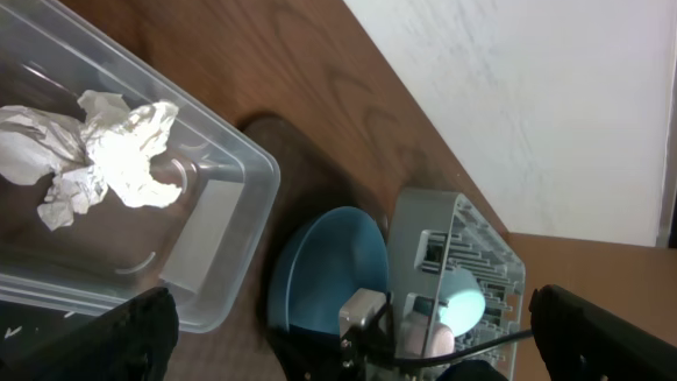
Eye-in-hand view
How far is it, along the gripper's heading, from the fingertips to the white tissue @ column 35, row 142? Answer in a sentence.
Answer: Along the tool axis, the white tissue @ column 35, row 142 sits beyond the tool tip by 13.5 cm.
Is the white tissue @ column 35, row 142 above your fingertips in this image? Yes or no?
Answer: Yes.
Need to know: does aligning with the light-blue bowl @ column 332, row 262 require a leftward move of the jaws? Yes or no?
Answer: Yes
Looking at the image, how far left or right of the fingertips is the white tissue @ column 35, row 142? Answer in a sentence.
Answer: The lateral move that lines the hand up with the white tissue @ column 35, row 142 is 18.7 cm left.
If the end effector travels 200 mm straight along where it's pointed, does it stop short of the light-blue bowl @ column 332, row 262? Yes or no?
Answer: Yes
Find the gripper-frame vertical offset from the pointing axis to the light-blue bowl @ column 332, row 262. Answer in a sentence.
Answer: The TCP, moving up or down in the gripper's own frame to center on the light-blue bowl @ column 332, row 262, needs to go 24.5 cm down.
